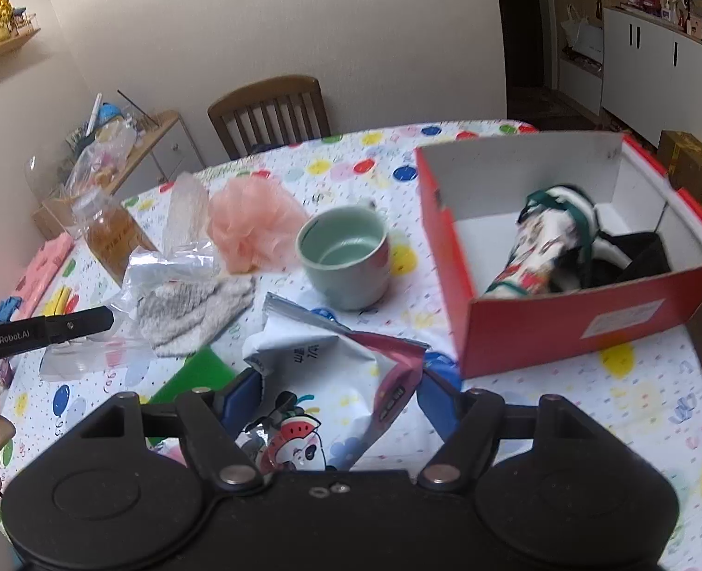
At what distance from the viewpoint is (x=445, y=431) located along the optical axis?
0.11m

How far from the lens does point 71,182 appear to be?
70.6cm

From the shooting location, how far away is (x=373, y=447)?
0.25 metres

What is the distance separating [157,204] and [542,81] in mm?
3056

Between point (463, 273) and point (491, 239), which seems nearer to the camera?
point (463, 273)

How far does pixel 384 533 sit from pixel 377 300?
28.3cm

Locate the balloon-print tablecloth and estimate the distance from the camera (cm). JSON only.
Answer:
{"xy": [627, 396], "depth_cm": 21.1}

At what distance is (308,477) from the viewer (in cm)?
6.0

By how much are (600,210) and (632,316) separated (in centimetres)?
21.9

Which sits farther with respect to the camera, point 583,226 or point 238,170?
point 238,170

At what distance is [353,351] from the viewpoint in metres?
0.13

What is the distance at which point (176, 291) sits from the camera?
349mm

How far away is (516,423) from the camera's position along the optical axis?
88 mm

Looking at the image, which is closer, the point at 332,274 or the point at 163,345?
the point at 332,274

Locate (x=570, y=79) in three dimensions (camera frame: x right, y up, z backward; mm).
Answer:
(1720, 1615, -1931)

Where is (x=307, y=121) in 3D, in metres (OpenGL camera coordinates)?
(-0.151, 0.577, -1.115)

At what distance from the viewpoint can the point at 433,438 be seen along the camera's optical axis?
24.0cm

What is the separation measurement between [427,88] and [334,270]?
3.680 feet
